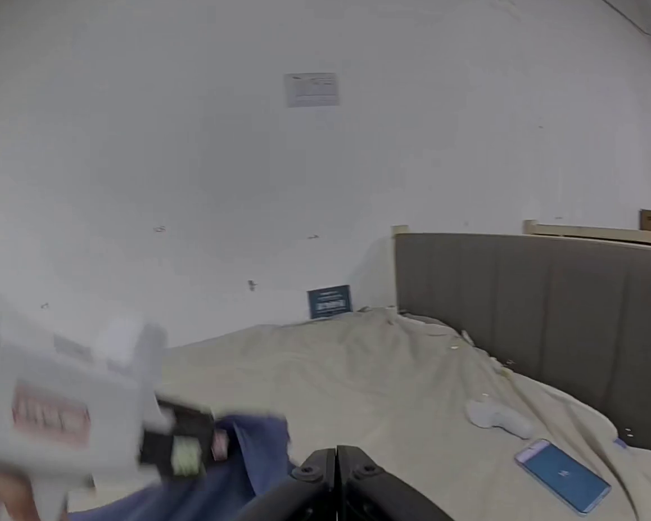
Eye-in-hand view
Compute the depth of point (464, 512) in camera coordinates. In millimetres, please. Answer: 287
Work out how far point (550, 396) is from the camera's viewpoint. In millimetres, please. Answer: 430
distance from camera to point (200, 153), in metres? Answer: 1.204
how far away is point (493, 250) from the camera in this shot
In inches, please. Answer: 25.9
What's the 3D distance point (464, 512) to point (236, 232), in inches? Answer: 46.5
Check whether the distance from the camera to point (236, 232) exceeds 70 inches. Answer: No
